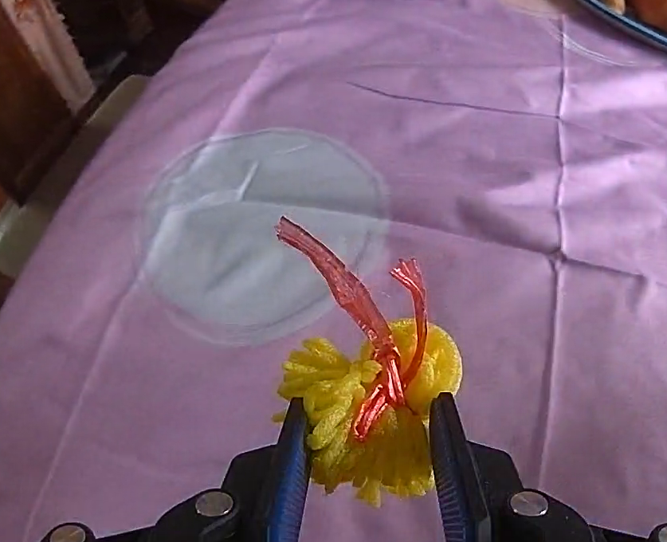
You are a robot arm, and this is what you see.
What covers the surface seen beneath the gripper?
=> The surface is covered with a creased light purple cloth.
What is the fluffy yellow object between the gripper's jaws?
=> It appears to be a bundle of yellow yarn.
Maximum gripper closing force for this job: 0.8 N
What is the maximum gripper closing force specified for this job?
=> 0.8 N
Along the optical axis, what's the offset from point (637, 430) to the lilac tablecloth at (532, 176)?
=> 84 mm.
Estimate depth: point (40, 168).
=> 708 mm.
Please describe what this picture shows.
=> A black two-fingered gripper holds a bundle of yellow yarn tied with a shiny red ribbon above a table covered with a purple cloth that has a pale circle on it.
